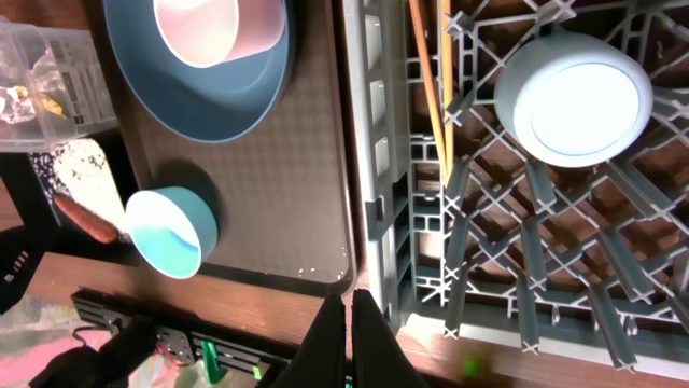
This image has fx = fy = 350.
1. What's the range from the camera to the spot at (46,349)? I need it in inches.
Close to 36.8 in.
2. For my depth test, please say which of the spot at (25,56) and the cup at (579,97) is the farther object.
The spot at (25,56) is deeper.
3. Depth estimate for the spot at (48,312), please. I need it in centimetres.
I'd say 93.5 cm.
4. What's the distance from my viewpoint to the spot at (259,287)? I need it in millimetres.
About 464 mm.
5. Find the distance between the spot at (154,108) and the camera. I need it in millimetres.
Maybe 354 mm.
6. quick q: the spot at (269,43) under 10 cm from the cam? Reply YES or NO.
NO
